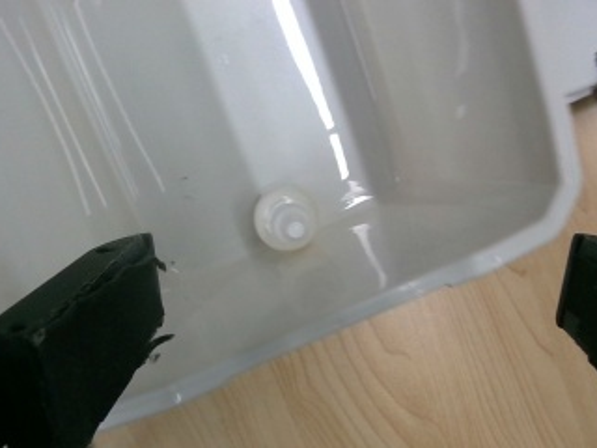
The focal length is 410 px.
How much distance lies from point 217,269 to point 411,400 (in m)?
0.153

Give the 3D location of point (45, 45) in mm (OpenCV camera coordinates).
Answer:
(-129, -92, 216)

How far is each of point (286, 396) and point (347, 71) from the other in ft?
0.657

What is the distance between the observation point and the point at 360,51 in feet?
0.760

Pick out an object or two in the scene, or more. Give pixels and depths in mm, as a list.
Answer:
- small white round-topped bottle [286,221]: 235 mm

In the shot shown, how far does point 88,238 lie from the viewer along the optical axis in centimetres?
22.3

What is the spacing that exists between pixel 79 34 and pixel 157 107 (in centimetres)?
5.2

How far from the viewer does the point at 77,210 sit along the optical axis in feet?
0.730

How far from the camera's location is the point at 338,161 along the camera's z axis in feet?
0.782

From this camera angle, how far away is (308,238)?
23.1 centimetres

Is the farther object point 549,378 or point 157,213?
point 549,378

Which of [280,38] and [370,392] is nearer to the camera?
[280,38]

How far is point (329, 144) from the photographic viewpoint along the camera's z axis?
23.7 centimetres

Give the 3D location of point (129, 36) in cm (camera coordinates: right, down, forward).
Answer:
(-8.9, -9.9, 21.9)

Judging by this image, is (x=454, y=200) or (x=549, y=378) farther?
(x=549, y=378)

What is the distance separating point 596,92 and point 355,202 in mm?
160

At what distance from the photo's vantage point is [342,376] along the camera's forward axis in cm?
25.6

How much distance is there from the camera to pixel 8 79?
8.42 inches
